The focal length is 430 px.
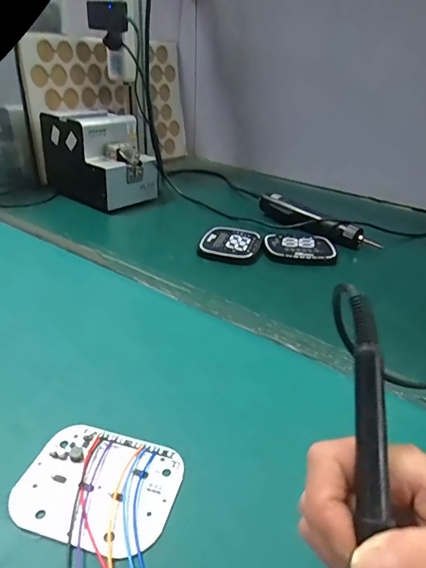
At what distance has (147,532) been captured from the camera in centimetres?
26.3

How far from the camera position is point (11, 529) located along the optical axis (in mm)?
263

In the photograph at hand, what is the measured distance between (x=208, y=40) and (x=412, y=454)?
1067mm

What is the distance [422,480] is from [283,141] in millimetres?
1149

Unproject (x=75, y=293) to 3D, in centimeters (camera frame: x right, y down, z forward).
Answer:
(-15.5, 1.1, 48.4)

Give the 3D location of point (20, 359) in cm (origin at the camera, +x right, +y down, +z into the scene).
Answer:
(-17.6, 6.9, 39.1)

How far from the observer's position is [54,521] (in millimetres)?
267

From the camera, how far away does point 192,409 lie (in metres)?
0.380

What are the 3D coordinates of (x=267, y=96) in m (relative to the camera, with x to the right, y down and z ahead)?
(0.140, -0.481, 1.099)

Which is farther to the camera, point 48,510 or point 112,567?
point 48,510

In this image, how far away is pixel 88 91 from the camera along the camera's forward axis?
91.5 centimetres

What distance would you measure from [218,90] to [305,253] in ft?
2.111

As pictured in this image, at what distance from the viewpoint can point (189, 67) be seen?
1.074 metres

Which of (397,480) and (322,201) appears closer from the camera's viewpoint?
(397,480)

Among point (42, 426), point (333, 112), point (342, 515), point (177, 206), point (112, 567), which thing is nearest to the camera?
point (342, 515)

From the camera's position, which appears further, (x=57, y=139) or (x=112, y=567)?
(x=57, y=139)

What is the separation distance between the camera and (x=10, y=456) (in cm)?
31.3

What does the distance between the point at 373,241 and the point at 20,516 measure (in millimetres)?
589

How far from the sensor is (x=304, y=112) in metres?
1.057

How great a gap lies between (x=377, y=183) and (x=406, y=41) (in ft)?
1.674

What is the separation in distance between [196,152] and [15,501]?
3.385 ft

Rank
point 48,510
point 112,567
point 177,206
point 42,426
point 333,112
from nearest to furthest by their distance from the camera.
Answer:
1. point 112,567
2. point 48,510
3. point 42,426
4. point 177,206
5. point 333,112

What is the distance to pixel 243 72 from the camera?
1.099 m
